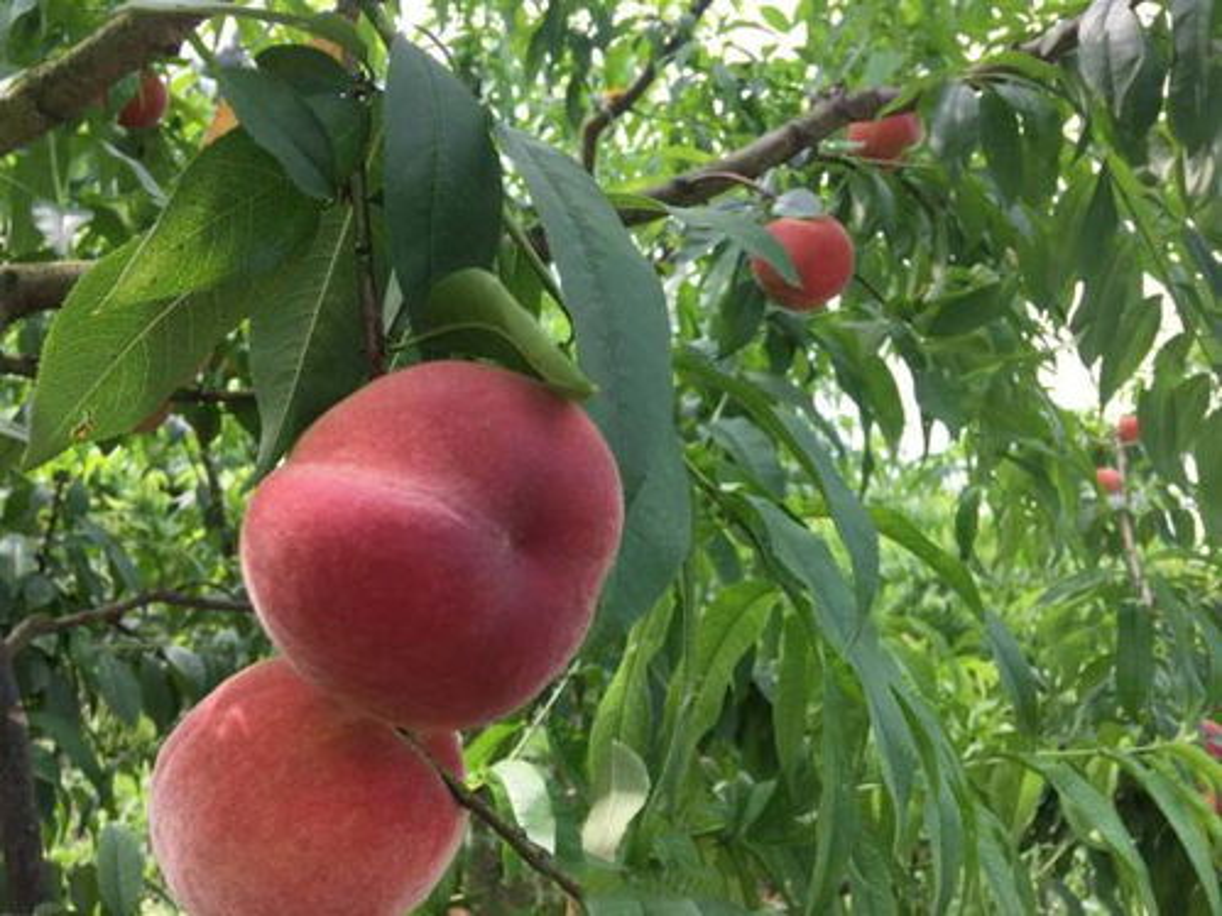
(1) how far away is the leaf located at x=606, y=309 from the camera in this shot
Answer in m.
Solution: 0.468 meters, roughly.
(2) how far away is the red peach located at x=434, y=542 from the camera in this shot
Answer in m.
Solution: 0.437 meters, roughly.
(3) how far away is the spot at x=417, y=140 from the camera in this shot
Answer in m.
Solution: 0.483 meters, roughly.
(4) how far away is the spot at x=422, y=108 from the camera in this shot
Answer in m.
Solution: 0.486 meters, roughly.
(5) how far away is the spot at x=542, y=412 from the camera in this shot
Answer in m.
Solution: 0.457 meters, roughly.
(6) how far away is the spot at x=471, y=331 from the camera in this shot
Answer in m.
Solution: 0.480 meters, roughly.
